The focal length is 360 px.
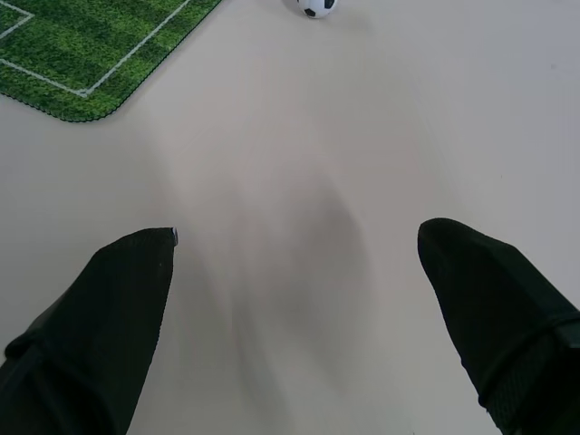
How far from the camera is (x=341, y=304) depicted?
0.396ft

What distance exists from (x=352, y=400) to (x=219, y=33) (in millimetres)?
169

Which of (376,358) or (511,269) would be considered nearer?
(511,269)

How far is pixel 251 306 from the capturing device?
0.12 meters

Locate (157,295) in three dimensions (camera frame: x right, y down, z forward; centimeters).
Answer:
(-3.0, 1.8, 8.4)

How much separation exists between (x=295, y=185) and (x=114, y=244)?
0.255 feet

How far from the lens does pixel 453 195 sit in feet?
0.49

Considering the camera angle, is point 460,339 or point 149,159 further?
point 149,159

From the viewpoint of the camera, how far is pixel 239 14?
18.5 centimetres

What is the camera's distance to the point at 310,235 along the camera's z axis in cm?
13.3

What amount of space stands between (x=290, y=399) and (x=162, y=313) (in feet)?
0.15

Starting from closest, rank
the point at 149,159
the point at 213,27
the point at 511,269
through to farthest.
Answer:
the point at 511,269 < the point at 149,159 < the point at 213,27

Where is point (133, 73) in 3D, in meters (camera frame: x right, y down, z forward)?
(-0.062, -0.059, 0.146)

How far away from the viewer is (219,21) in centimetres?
17.5

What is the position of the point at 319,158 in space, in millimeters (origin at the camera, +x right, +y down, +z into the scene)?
(15, -25, 151)

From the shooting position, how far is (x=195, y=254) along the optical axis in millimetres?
121

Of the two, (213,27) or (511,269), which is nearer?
(511,269)

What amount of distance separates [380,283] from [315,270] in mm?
23

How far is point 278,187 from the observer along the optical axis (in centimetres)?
14.1

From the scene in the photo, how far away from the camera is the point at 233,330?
0.11 m

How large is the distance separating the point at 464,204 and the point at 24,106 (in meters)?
0.18

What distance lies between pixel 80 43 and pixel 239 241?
108mm

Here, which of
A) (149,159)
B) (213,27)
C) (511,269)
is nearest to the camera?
(511,269)
